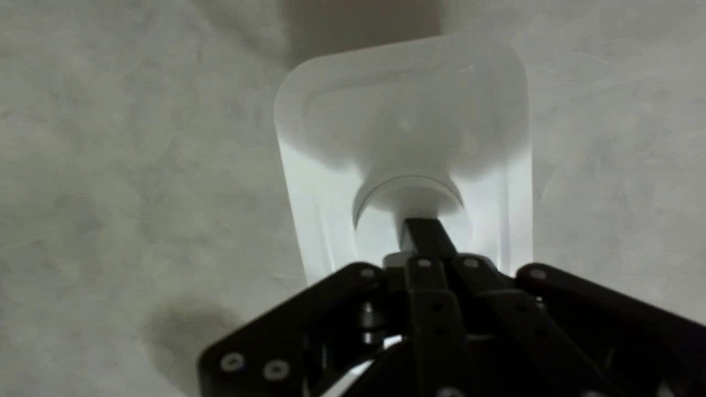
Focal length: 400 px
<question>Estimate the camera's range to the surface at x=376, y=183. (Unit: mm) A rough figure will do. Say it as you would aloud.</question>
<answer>one hundred seventy-seven millimetres</answer>
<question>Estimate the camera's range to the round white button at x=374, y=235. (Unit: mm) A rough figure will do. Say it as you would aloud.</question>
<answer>one hundred seventy-eight millimetres</answer>
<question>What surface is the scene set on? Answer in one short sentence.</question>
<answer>It is set on a flat, pale grey surface.</answer>
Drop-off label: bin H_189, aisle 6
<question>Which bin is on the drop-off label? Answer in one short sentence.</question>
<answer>The drop-off label says bin H_189.</answer>
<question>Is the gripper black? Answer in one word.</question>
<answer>Yes</answer>
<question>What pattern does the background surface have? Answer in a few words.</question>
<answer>Faint, cloudy grey mottling</answer>
